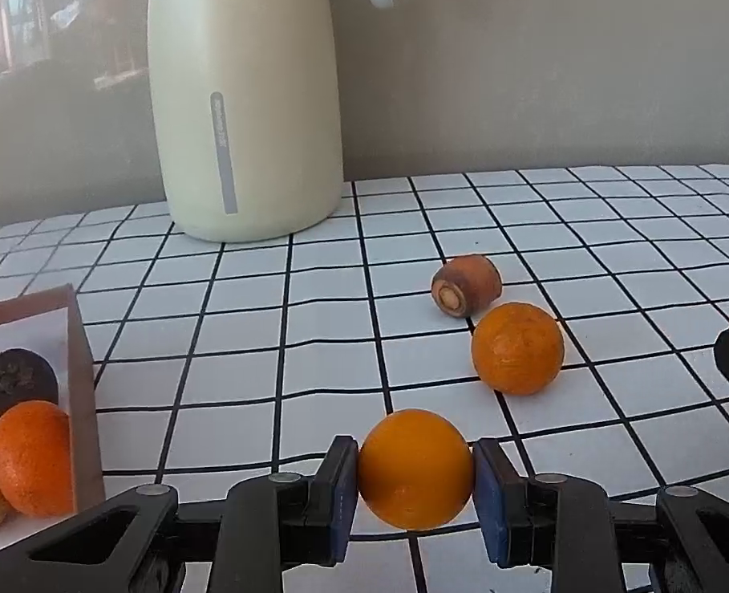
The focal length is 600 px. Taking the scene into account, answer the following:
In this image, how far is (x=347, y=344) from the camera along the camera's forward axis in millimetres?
294

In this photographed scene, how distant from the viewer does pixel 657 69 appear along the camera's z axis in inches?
19.44

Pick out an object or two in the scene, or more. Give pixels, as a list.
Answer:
- shallow brown box (85, 364)

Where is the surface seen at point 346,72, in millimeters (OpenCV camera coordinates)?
(-18, -190, 487)

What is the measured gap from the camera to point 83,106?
19.03 inches

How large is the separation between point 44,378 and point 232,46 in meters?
0.222

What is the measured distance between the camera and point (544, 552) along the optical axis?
0.314 feet

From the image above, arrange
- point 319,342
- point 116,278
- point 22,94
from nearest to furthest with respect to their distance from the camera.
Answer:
1. point 319,342
2. point 116,278
3. point 22,94

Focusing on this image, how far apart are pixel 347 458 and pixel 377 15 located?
1.411ft

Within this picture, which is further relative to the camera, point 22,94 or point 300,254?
point 22,94

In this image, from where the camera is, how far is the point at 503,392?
251mm

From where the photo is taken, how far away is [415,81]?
19.49 inches

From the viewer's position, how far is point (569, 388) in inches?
9.86

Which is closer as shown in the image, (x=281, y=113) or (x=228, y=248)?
(x=281, y=113)

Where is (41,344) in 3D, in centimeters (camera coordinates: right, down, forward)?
(-15.7, 2.2, 26.1)

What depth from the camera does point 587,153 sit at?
0.531 metres

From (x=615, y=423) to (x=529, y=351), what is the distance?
48mm

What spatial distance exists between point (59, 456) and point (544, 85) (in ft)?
1.575
